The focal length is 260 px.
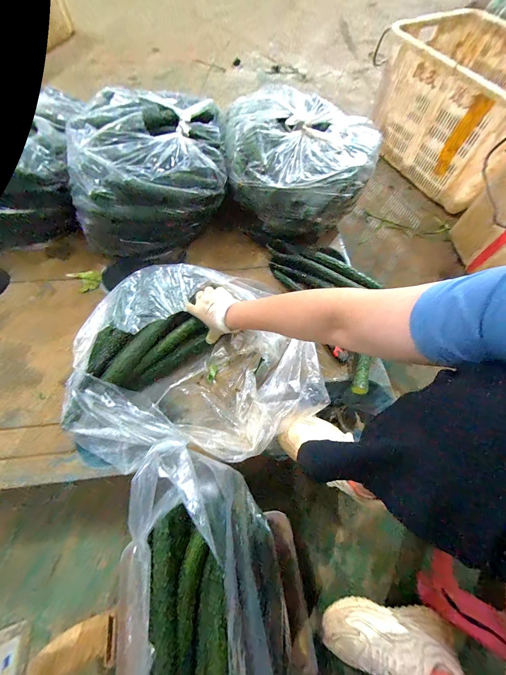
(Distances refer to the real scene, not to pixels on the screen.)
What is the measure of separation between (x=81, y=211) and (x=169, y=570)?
0.758m

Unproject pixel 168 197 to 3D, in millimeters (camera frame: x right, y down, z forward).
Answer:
(-201, -332, 608)

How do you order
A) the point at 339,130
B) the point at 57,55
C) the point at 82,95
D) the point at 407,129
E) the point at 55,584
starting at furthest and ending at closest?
1. the point at 57,55
2. the point at 82,95
3. the point at 407,129
4. the point at 339,130
5. the point at 55,584

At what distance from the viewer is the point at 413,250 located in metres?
0.918

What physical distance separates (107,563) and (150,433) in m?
0.326

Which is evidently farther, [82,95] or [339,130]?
[82,95]

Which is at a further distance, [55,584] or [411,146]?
[411,146]

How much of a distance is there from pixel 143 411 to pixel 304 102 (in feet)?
2.790

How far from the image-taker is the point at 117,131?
57.8 cm

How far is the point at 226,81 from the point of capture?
4.198 feet

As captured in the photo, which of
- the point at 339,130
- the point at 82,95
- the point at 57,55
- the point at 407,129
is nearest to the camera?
the point at 339,130

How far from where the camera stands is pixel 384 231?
973 mm

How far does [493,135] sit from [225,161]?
2.715ft

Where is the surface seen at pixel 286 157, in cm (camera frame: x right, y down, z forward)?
(8.3, -44.9, 63.8)

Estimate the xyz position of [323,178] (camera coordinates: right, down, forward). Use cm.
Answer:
(17.5, -39.3, 63.2)

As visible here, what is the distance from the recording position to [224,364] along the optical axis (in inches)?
23.82

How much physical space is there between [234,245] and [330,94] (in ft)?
4.178

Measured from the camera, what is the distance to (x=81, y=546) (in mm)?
566

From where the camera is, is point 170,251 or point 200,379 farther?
point 170,251

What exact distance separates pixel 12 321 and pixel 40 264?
17.1 centimetres

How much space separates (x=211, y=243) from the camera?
713 millimetres

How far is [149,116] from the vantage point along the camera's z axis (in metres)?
0.616

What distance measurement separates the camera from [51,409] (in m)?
0.553
